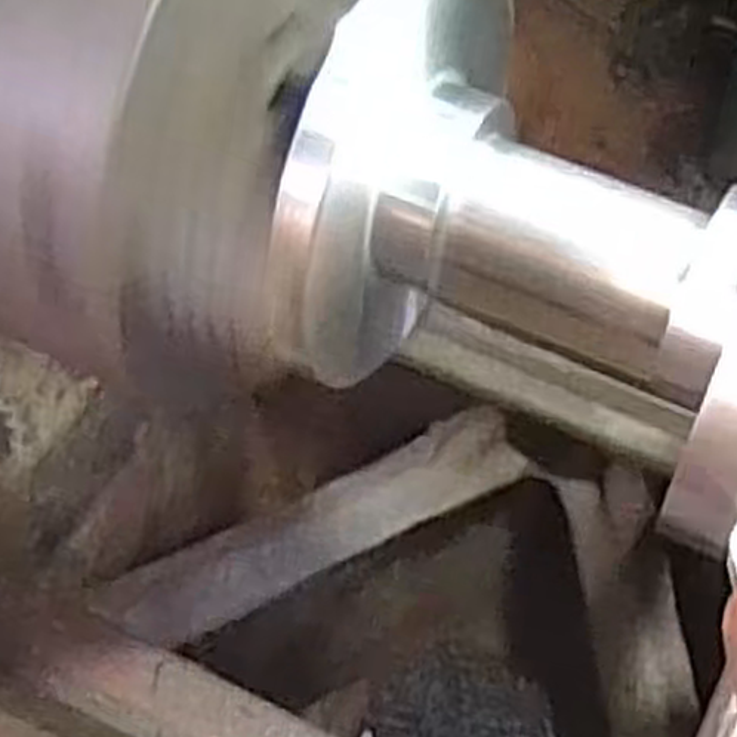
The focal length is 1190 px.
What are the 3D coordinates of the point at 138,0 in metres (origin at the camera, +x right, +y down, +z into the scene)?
(-0.066, -0.105, 0.354)

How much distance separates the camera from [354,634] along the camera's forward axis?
81.3 cm

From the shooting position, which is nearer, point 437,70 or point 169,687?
point 437,70

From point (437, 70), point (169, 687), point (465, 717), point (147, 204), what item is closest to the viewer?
point (147, 204)

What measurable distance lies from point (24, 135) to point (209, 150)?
0.195 feet

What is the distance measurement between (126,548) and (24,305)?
0.400 metres

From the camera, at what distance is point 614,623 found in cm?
65.5

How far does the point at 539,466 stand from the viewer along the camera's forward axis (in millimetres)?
734

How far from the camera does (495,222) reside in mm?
416

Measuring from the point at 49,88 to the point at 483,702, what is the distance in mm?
1189

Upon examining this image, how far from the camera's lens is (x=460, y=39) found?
16.96 inches

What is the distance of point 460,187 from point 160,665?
0.991ft

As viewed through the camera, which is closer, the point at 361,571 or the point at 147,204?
the point at 147,204

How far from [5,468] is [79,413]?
6.0cm

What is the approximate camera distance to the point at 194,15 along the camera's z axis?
36.7 cm

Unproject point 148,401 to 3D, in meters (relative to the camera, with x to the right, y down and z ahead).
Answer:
(-0.133, 0.021, 0.733)

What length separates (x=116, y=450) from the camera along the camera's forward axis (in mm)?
717

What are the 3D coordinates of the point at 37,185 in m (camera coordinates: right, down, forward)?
(-0.101, -0.055, 0.375)

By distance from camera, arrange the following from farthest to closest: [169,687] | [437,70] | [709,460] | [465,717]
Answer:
[465,717]
[169,687]
[437,70]
[709,460]

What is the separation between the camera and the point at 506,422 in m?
0.733

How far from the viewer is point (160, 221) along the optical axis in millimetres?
386

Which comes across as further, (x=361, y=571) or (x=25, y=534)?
(x=361, y=571)

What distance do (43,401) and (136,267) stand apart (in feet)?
0.861
